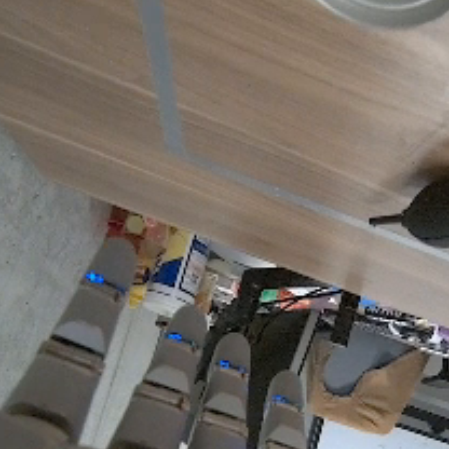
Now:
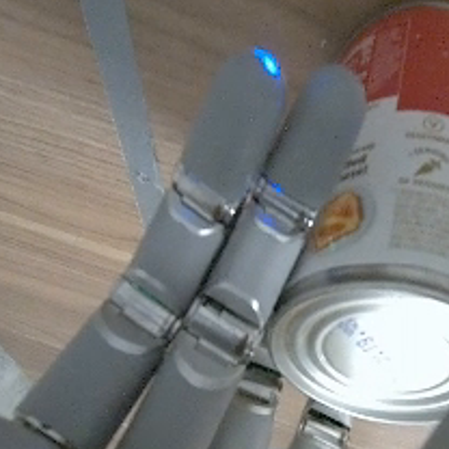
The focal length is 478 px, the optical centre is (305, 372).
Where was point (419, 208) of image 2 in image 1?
out of view
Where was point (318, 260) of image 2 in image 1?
out of view
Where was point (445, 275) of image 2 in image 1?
out of view
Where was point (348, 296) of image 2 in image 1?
out of view
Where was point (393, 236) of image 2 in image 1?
out of view
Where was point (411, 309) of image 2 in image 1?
out of view
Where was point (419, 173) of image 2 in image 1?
out of view
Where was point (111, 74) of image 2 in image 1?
out of view
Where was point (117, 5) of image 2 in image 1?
out of view
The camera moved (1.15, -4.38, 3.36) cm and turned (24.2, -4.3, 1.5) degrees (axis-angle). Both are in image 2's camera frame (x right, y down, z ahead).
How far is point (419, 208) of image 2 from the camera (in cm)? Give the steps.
In image 1: out of view, so can't triangulate
Depth by eye ≈ 10.2 cm
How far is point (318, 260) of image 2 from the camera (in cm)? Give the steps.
In image 1: out of view, so can't triangulate
Depth by eye ≈ 10.4 cm
